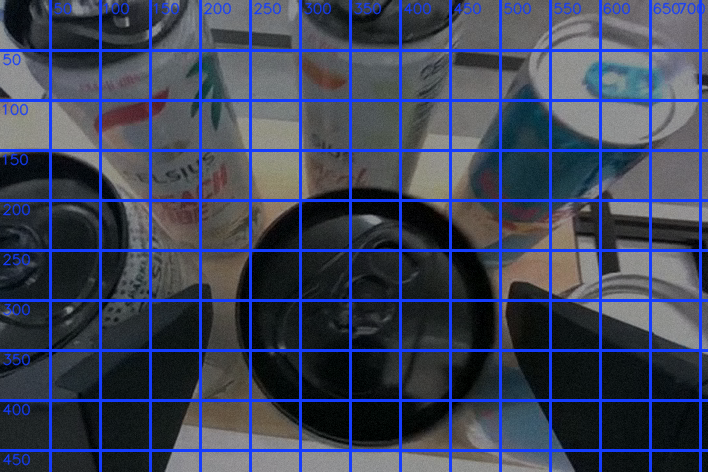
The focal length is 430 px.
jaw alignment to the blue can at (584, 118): Right: 70 millimetres, up: 43 millimetres
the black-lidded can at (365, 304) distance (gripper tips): 21 millimetres
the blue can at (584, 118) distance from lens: 133 millimetres
